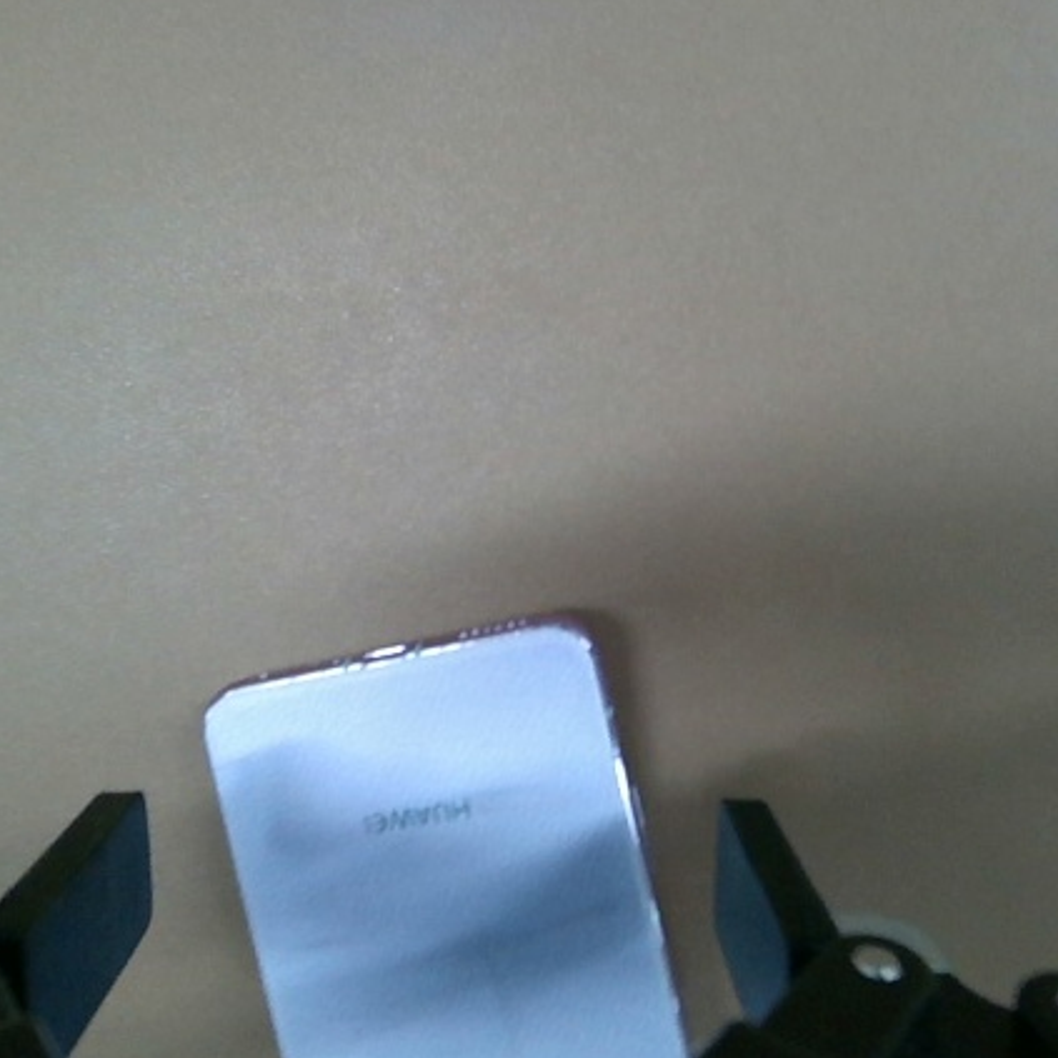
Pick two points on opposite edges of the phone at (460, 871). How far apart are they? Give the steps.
Actual size ≈ 7.3 cm
Edge pixels: (249, 914), (641, 835)
Size in the image = √((641 − 249)² + (914 − 835)²) = 400 px
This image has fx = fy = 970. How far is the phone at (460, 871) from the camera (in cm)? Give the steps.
Depth = focal length × actual size ÷ size in the image = 970 × 7.3 ÷ 400 = 17.7 cm
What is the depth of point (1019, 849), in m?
0.18
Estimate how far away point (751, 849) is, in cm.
12.9
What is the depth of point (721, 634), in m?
0.19
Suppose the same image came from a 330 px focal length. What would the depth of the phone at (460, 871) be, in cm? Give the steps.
Depth = focal length × actual size ÷ size in the image = 330 × 7.3 ÷ 400 = 6.0 cm
